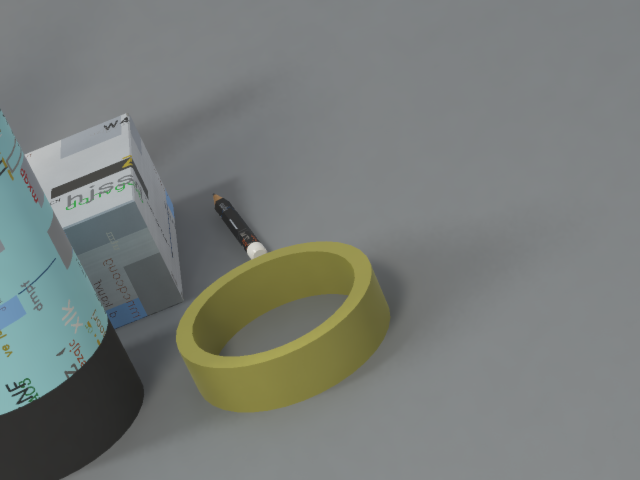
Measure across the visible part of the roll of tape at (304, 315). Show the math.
Physical size: about 9.0 cm
Edge pixels: (190, 373), (377, 280)
Size in pixels = sqrt((377 - 190)^2 + (373 - 280)^2) = 209 px
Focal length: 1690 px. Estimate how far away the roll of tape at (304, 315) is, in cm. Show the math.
Depth = focal length * physical size / size in pixels = 1690 * 9.0 / 209 = 72.8 cm
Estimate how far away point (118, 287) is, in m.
0.81
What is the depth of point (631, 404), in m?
0.63
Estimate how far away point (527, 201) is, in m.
0.78
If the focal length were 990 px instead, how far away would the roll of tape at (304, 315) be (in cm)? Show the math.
Depth = focal length * physical size / size in pixels = 990 * 9.0 / 209 = 42.6 cm
